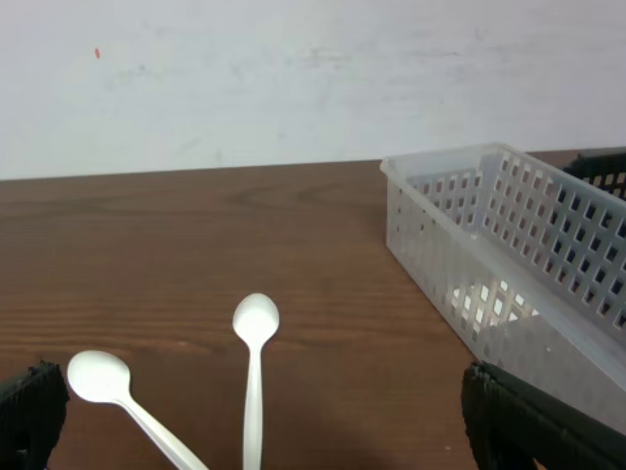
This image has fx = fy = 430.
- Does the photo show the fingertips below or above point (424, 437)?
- The fingertips appear above point (424, 437) in the photo.
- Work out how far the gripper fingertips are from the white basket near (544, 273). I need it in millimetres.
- From the end effector fingertips to the white basket near (544, 273) it is 348 millimetres.
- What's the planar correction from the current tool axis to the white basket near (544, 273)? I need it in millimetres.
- To line the gripper up with the white basket near (544, 273) in its own frame, it should move 238 millimetres to the right and 109 millimetres down.
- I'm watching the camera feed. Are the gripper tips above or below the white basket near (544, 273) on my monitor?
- In the picture, the gripper tips are below the white basket near (544, 273).
